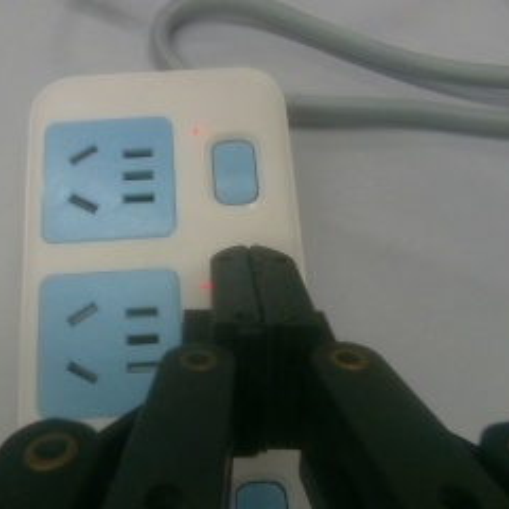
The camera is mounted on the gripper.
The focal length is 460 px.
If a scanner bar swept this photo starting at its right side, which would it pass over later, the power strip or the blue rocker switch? The power strip
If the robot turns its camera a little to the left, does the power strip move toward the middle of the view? Yes
